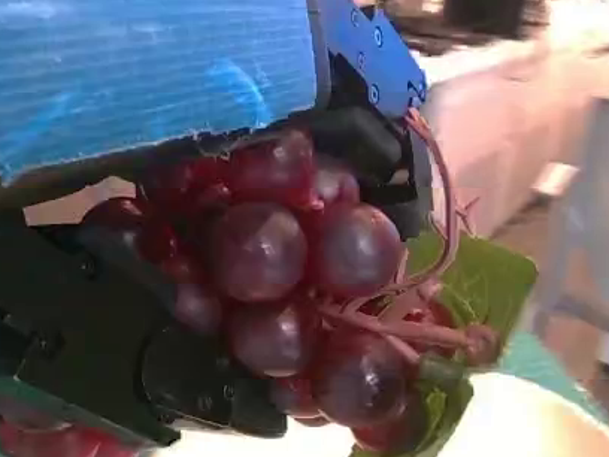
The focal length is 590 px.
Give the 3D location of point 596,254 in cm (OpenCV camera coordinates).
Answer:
(53.2, 4.8, 104.7)

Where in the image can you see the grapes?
(291,278)

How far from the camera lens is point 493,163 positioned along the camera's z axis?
2.029 meters

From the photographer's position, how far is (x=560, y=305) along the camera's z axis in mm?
1138

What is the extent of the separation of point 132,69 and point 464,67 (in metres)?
1.713

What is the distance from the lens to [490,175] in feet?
6.686

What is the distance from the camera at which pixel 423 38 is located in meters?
1.802

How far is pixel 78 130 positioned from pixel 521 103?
2205mm

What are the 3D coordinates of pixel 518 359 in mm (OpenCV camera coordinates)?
(157, 96, 422)

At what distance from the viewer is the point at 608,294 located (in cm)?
107.0

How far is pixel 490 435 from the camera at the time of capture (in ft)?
0.974

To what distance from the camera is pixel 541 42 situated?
2059mm

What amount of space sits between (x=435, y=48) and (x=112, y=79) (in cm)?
178.3

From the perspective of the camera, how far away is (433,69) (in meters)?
1.581
